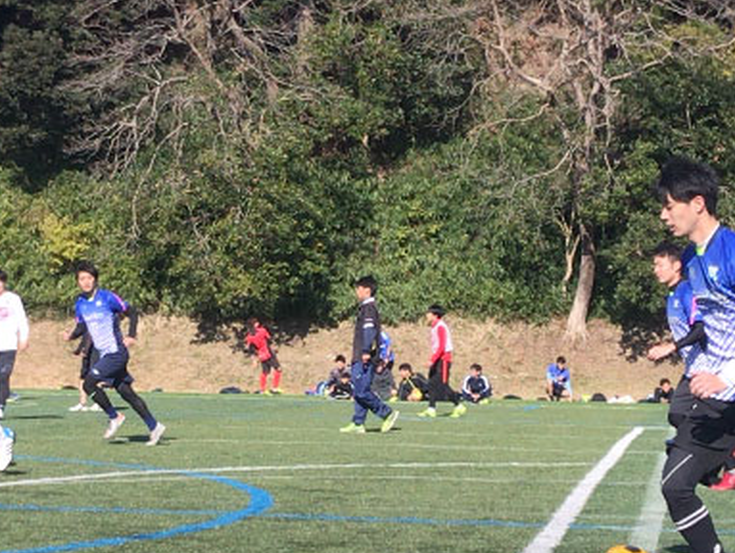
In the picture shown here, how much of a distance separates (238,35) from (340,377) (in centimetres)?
1306

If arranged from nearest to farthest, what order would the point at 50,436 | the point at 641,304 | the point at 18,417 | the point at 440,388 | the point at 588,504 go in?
1. the point at 588,504
2. the point at 50,436
3. the point at 18,417
4. the point at 440,388
5. the point at 641,304

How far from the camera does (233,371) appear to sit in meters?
43.0

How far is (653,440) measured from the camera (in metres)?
19.0

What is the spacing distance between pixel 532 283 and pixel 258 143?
8571 mm

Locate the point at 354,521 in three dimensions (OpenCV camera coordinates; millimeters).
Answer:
(-85, 1541, 9893)

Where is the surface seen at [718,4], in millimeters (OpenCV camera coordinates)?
(9543, -7377, 43385)

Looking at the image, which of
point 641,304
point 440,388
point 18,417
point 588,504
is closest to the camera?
point 588,504

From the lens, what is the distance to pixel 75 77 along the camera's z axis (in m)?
46.0

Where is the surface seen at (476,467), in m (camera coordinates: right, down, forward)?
(1.01, 1.76, 14.50)

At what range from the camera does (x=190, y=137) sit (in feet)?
144

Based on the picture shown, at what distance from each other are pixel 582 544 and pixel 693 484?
5.56ft

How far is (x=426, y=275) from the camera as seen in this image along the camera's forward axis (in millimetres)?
44740

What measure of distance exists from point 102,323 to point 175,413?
681 cm

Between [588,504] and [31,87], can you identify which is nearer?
[588,504]

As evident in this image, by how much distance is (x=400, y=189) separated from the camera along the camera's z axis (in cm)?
4588

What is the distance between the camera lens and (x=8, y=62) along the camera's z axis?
45.3m

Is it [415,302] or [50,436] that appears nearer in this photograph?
[50,436]

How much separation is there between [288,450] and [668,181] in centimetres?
949

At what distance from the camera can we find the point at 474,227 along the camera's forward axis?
44660 mm

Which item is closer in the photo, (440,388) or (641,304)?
(440,388)

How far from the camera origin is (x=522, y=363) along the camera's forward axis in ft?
141

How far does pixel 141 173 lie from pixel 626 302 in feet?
45.5
